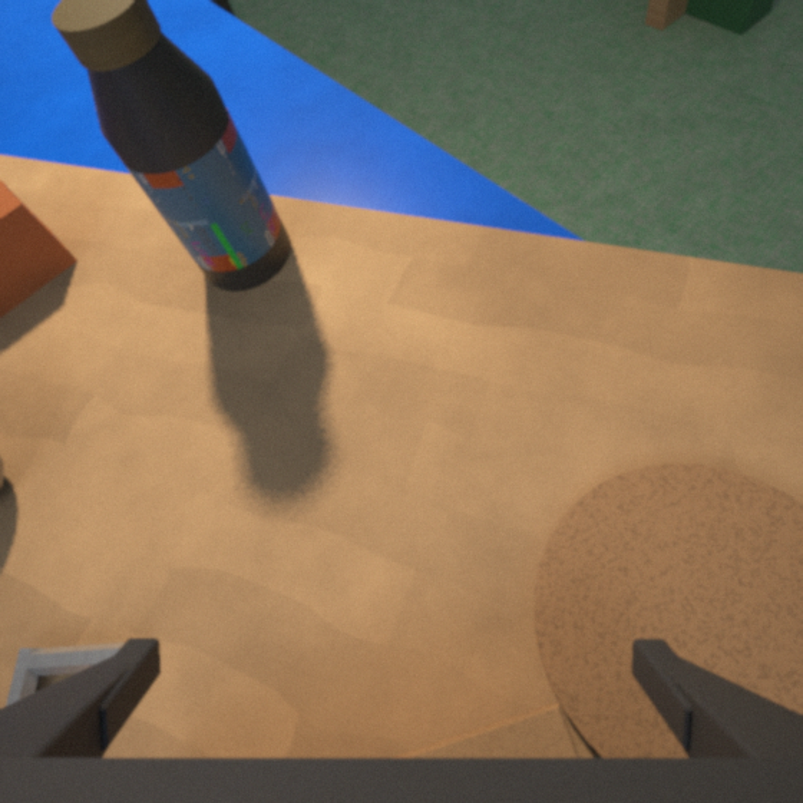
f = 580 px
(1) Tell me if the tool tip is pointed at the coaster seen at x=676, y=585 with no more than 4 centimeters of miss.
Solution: Nope
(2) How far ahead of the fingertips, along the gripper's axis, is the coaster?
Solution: 6.2 centimeters.
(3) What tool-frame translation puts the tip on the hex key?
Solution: I'd say 12.0 centimeters to the left, 4.9 centimeters down and 7.9 centimeters forward.
